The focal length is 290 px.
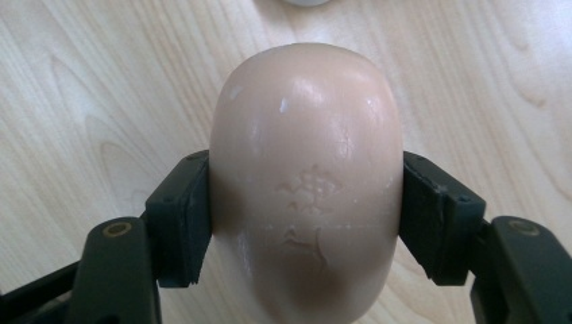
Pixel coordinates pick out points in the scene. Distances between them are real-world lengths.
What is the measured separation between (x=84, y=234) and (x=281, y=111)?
147 millimetres

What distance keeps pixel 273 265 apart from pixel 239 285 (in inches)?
0.62

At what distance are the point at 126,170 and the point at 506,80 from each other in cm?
21.1

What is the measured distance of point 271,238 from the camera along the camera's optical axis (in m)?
0.081

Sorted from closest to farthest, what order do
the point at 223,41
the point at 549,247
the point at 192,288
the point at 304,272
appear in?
the point at 549,247, the point at 304,272, the point at 223,41, the point at 192,288

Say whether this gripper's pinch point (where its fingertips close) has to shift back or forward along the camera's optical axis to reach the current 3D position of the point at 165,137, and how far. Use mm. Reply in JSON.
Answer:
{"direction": "forward", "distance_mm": 41}

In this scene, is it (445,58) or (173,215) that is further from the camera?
(445,58)

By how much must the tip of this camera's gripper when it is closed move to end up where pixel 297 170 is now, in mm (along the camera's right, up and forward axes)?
(-6, 6, -35)

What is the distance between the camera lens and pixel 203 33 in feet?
0.477

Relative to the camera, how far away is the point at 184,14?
0.471 ft

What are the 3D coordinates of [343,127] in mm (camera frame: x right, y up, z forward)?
(15, 9, 77)

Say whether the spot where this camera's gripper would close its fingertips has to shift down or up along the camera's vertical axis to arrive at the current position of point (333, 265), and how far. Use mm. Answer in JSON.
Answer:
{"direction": "down", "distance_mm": 21}

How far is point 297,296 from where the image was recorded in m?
0.085

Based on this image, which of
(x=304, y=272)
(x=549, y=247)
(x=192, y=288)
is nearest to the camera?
(x=549, y=247)

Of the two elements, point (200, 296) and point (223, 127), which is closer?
point (223, 127)

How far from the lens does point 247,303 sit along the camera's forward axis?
0.302 feet

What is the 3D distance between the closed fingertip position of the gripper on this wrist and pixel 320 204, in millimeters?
34

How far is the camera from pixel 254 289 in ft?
0.289

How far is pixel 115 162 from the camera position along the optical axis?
154 mm

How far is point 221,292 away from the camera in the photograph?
0.557 feet

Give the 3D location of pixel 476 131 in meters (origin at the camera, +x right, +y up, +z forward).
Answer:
(0.107, 0.017, 0.162)

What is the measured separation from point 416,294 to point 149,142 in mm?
178

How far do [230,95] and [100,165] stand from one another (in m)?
0.109

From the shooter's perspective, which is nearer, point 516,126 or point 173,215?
point 173,215

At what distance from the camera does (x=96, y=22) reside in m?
0.142

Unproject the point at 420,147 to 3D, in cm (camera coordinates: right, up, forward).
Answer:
(7.5, 0.8, 16.2)

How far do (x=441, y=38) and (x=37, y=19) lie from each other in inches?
7.95
